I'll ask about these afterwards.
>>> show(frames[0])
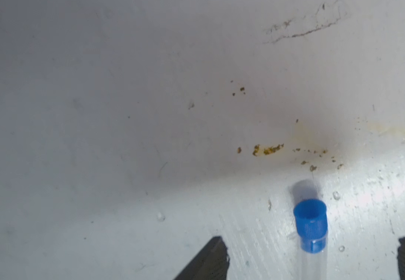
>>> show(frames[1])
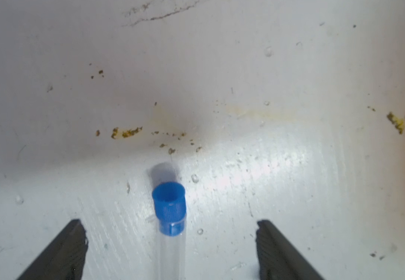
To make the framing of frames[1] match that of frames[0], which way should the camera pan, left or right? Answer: left
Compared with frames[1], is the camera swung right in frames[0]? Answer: no
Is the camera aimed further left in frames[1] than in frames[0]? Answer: no
